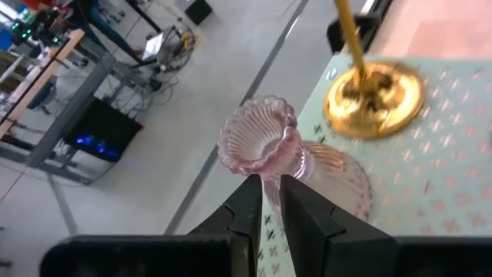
Depth reading at the gold holder located at 374,88? No need to be exact.
Maybe 6 inches.

Do we move right or left to line up with the gold holder located at 374,88?
For the gold holder located at 374,88, it's right.

